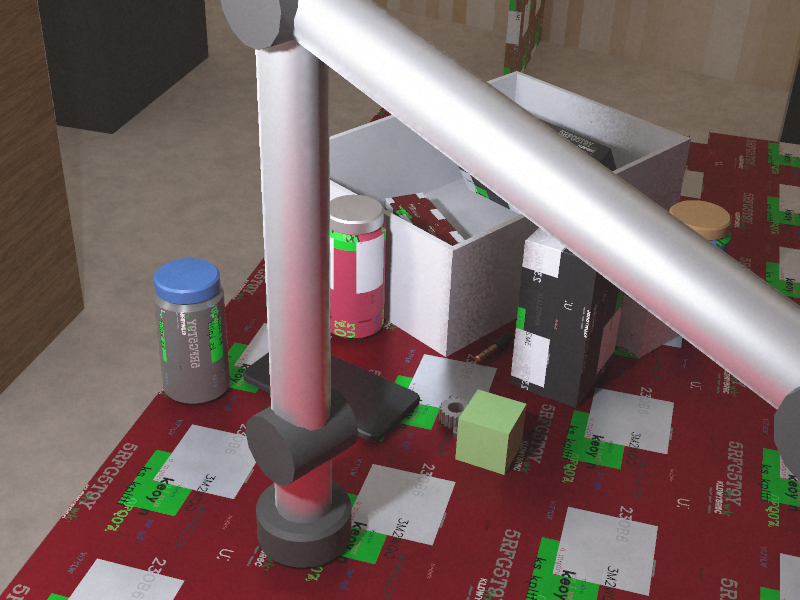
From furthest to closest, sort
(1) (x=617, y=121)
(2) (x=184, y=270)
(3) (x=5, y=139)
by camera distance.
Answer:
1. (3) (x=5, y=139)
2. (1) (x=617, y=121)
3. (2) (x=184, y=270)

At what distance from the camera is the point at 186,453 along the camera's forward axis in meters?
0.938

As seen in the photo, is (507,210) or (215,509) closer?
(215,509)

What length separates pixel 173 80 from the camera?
3.665 m

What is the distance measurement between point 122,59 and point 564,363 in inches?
104.17

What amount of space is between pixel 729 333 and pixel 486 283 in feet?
1.901

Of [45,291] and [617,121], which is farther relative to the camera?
[45,291]

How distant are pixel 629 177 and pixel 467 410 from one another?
1.235ft

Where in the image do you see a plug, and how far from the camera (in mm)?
(495,346), 1070 mm

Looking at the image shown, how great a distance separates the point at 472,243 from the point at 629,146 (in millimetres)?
357

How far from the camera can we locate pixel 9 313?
7.365 ft

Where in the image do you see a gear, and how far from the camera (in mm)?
[451, 411], 991 mm

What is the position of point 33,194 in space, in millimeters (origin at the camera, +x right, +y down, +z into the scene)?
(-754, -217, 2252)

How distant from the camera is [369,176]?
1.261 m

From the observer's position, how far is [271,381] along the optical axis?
0.768m

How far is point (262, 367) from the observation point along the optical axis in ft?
3.378

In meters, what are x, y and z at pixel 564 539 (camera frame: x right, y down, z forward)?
(0.130, 0.189, 0.866)

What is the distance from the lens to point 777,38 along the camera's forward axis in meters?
3.721

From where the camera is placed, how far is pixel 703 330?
493 millimetres
